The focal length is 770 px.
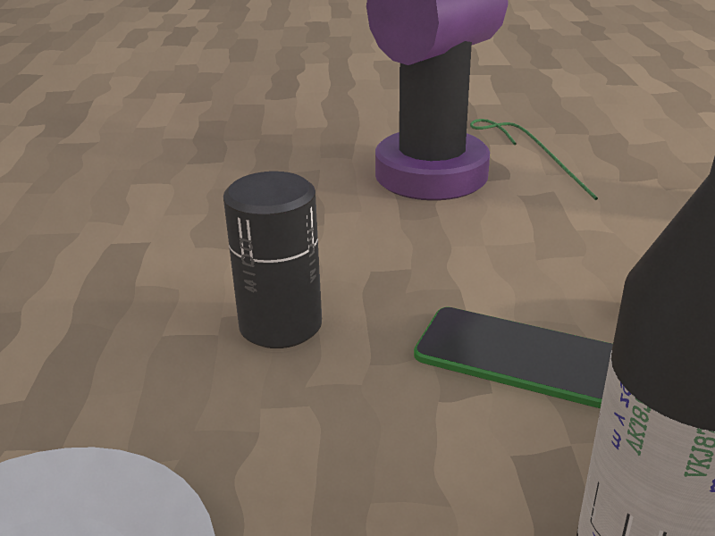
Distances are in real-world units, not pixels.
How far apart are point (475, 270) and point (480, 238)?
0.195 feet

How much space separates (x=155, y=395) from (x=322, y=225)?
0.27 m

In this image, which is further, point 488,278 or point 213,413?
point 488,278

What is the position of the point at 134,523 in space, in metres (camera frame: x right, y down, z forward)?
(-0.127, 0.146, 0.442)

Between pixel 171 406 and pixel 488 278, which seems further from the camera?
pixel 488 278

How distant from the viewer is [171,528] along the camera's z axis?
0.43 meters

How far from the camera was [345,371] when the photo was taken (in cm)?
56.7

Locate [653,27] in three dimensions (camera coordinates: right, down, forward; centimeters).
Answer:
(53.0, -43.1, 138.2)

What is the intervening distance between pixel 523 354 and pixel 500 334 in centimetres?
2.8

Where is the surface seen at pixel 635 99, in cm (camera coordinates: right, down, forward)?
(38.0, -23.1, 105.8)

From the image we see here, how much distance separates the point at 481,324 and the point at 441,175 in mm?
232

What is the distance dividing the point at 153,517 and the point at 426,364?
224mm

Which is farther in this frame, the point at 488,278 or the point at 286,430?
the point at 488,278

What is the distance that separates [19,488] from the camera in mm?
460

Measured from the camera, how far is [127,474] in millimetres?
464

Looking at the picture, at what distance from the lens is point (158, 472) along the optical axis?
462mm

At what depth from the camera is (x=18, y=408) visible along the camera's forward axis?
1.767 feet

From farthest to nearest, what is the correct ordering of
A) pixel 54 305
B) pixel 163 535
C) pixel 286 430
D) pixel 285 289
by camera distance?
pixel 54 305 → pixel 285 289 → pixel 286 430 → pixel 163 535

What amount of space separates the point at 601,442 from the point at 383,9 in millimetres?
520

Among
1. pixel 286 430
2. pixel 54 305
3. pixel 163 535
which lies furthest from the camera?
pixel 54 305

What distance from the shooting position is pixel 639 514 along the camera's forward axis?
13.08 inches

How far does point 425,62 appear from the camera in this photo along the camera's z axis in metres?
0.75

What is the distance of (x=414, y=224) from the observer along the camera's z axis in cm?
76.0
